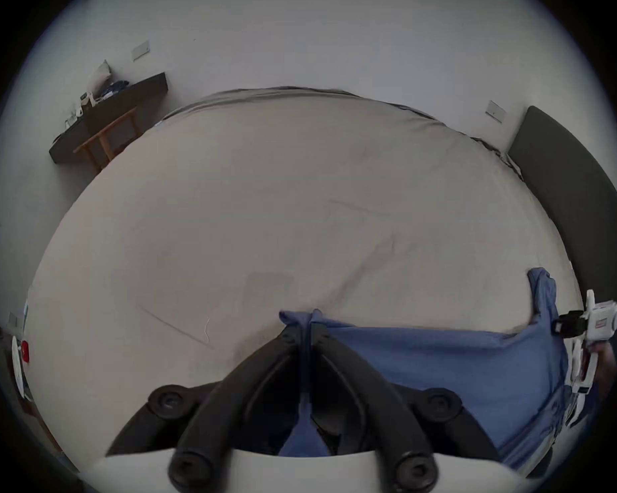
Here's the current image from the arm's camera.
For the spot at pixel column 219, row 350 and the spot at pixel column 172, row 138, which is farther from the camera?
Answer:
the spot at pixel column 172, row 138
Estimate how far from the lens the spot at pixel column 228, row 115 is. (in cm) Say it as you would aloud.
Answer:
forty-eight centimetres
What's the depth of the spot at pixel column 406, row 305 in this frame, in cm? Say it as you would aloud.
Answer:
eighteen centimetres
